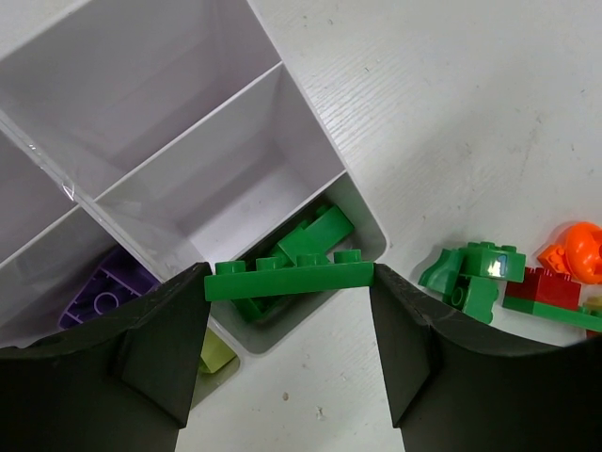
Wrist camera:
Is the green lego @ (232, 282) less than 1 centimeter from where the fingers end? No.
